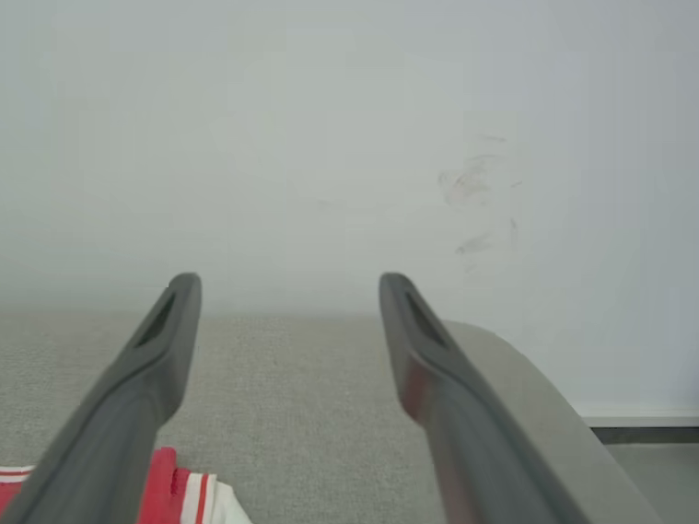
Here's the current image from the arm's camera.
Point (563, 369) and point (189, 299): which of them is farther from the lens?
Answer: point (563, 369)
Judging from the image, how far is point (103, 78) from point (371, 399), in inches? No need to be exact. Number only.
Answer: 19
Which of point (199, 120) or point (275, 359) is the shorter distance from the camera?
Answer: point (275, 359)
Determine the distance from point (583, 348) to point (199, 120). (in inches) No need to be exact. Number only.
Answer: 27
